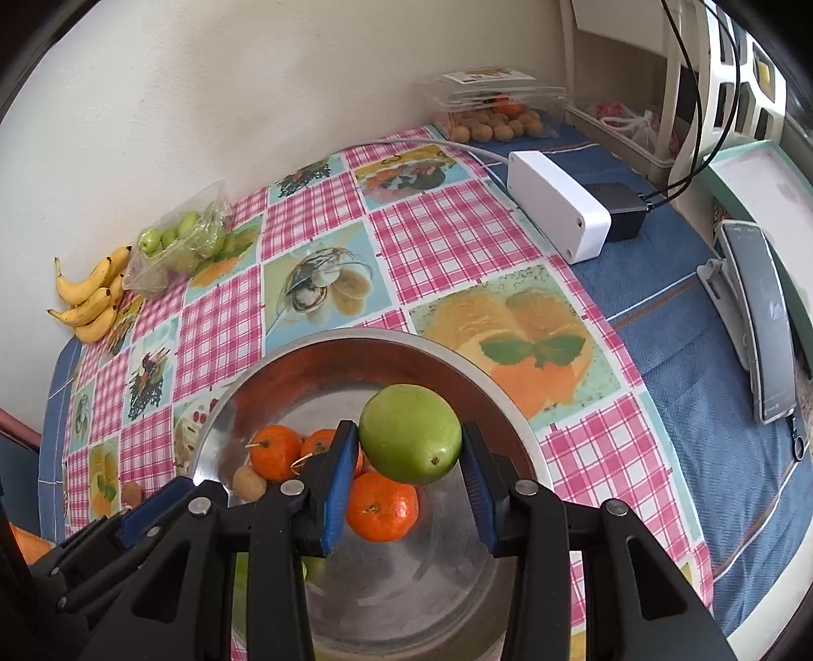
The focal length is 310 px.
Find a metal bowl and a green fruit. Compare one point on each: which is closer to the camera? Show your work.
Metal bowl: at (427, 595), depth ≈ 13.8 cm
Green fruit: at (410, 439), depth ≈ 9.9 cm
Comparison: 9.9 < 13.8
Closer to the camera: green fruit
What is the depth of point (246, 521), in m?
0.067
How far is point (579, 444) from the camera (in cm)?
15.8
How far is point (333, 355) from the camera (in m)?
0.198
